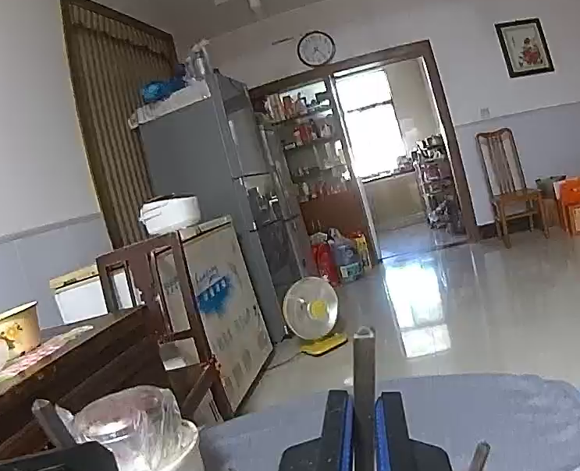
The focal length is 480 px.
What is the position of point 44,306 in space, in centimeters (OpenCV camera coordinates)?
(-113.7, 29.8, 198.6)

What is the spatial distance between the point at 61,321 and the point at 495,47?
4.228 metres

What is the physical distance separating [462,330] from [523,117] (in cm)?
268.8

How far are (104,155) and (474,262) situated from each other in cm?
283.8

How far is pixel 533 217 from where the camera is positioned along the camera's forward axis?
4.100m

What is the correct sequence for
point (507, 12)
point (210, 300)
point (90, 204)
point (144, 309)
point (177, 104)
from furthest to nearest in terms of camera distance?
point (507, 12)
point (177, 104)
point (90, 204)
point (210, 300)
point (144, 309)

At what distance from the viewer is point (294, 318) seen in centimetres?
267.8

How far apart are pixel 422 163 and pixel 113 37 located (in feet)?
10.335

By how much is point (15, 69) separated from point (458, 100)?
3.718 metres

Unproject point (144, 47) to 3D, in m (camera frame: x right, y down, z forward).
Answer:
(-1.177, -1.492, 3.493)

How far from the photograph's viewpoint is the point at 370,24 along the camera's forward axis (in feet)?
14.153

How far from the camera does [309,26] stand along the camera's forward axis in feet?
14.555

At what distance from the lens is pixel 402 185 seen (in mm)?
4890

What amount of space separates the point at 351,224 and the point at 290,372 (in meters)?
2.323

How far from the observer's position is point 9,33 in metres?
2.047

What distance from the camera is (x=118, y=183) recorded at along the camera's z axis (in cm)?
280.4

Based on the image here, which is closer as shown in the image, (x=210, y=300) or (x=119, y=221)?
(x=210, y=300)

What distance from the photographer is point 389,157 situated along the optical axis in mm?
4781

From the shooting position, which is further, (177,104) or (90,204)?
(177,104)

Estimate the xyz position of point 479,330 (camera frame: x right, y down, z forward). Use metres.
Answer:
(0.984, 0.490, 2.337)

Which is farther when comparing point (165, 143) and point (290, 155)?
point (290, 155)

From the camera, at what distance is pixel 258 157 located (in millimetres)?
3545

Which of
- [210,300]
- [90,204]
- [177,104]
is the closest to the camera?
[210,300]
